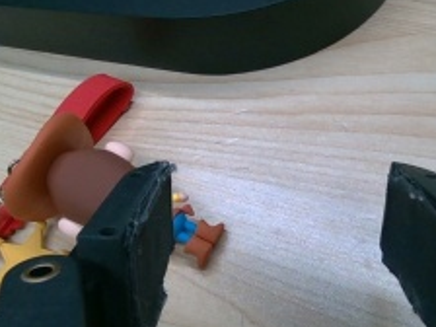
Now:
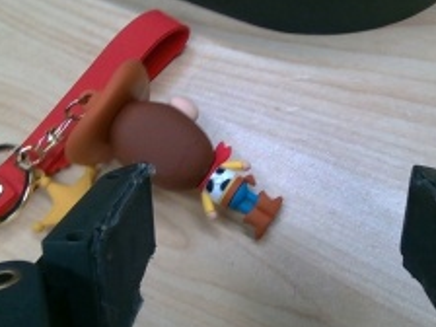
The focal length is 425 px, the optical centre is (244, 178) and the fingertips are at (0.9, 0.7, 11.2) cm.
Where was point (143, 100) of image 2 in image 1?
[79, 149]
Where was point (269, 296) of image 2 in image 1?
[216, 326]
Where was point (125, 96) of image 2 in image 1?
[59, 145]
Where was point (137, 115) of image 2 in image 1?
[70, 162]
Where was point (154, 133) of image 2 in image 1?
[89, 177]
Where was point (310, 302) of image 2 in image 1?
[259, 326]
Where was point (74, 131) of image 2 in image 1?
[9, 184]
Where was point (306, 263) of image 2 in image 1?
[253, 286]
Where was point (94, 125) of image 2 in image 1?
[28, 176]
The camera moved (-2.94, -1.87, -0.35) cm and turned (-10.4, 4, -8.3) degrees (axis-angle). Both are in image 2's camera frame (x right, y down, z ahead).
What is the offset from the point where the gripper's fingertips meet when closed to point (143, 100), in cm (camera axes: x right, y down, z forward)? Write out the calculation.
Same point in image 1: (79, 149)
Lens distortion: small
Without the rotation = (79, 149) rotated by (10.4, -4, 8.3) degrees = (49, 40)
Shift in x = 49 − 143 = -94 px
Pixels from centre = 49 − 244 = -195 px
Depth = (focal length × move right − pixels from centre × move ahead) ÷ shift = (425 × (-2.94) − (-195) × (-0.35)) ÷ (-94) = (-1249.5 − 68.25) ÷ (-94) = -1317.75 ÷ (-94) = 14.0 cm
Right of the camera = (x − centre x) × depth ÷ focal length = (143 − 244) × 14.0 ÷ 425 = -3.3 cm
Down from the camera = (y − centre y) × depth ÷ focal length = (100 − 178) × 14.0 ÷ 425 = -2.6 cm
Offset = (right, down, depth) − fingertips = (-3.3, -2.6, 14.0) − (0.9, 0.7, 11.2) = (-4.2, -3.3, 2.8) cm
Would closing now pinch that exact spot? no
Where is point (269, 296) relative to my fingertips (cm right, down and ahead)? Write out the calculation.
Same point in image 1: (216, 326)
Lens distortion: small
Without the rotation = (216, 326) rotated by (10.4, -4, 8.3) degrees = (173, 237)
Shift in x = 173 − 269 = -96 px
Pixels from centre = 173 − 244 = -71 px
Depth = (focal length × move right − pixels from centre × move ahead) ÷ shift = (425 × (-2.94) − (-71) × (-0.35)) ÷ (-96) = (-1249.5 − 24.85) ÷ (-96) = -1274.35 ÷ (-96) = 13.3 cm
Right of the camera = (x − centre x) × depth ÷ focal length = (269 − 244) × 13.3 ÷ 425 = 0.8 cm
Down from the camera = (y − centre y) × depth ÷ focal length = (296 − 178) × 13.3 ÷ 425 = 3.7 cm
Offset = (right, down, depth) − fingertips = (0.8, 3.7, 13.3) − (0.9, 0.7, 11.2) = (-0.1, 3.0, 2.1) cm
Would closing now pinch that exact spot? no
